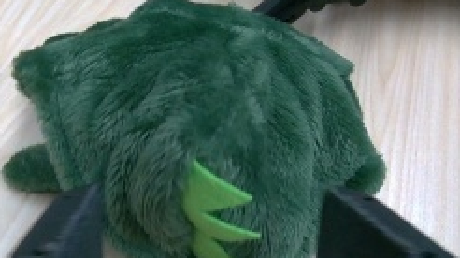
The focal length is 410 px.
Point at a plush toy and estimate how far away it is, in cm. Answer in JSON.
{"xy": [201, 124], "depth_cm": 13.0}
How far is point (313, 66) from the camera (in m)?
0.146
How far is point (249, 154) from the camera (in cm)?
13.1
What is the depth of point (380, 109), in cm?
24.1
